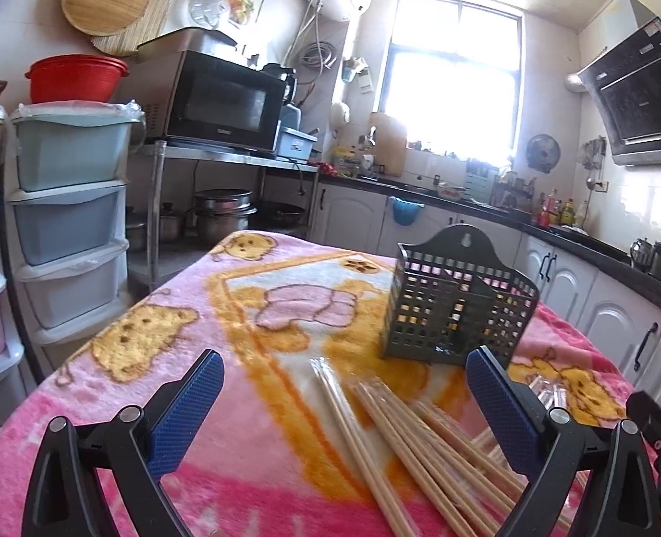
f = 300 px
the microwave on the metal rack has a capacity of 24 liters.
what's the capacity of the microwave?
24 liters
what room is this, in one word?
kitchen
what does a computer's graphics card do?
it processes and renders the images shown on the screen.
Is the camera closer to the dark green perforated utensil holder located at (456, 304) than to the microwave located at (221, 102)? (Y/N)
Y
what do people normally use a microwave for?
it's used for heating up food and drinks quickly.
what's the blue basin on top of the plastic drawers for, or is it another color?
it's red, not blue
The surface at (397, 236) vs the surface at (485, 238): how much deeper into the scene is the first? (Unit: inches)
51.8 inches
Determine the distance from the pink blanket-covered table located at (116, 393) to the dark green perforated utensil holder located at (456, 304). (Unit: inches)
13.8 inches
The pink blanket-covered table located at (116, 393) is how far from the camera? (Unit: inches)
7.5 inches
